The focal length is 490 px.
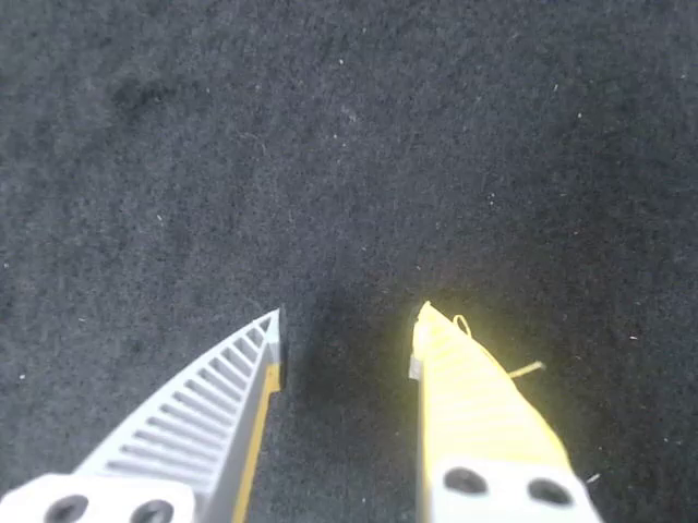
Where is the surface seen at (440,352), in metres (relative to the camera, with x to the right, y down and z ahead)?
(0.023, 0.021, 0.108)

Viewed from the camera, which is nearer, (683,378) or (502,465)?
(502,465)

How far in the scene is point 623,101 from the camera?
0.14 metres

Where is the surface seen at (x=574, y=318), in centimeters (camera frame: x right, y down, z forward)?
(6.7, 1.8, 14.1)

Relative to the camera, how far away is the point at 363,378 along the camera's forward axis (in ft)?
0.45

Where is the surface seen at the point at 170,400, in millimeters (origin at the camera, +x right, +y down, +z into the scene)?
(-32, 28, 96)

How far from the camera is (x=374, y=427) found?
138 mm

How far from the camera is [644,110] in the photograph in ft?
0.46

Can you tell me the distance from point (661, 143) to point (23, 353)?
18.6 cm

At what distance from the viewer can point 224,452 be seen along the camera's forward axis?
0.08 m

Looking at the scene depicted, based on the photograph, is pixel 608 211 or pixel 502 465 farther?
pixel 608 211

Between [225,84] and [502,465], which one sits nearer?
[502,465]

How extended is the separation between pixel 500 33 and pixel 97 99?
112mm

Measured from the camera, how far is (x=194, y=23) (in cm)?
13.5

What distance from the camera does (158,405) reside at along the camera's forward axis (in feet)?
0.31

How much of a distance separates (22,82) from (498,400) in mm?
142

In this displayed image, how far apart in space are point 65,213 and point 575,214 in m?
0.14

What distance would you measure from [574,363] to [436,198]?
0.199 feet

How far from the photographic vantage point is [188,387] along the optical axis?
10.2cm

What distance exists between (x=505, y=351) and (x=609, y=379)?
0.102 ft

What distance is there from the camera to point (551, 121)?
14.0 centimetres
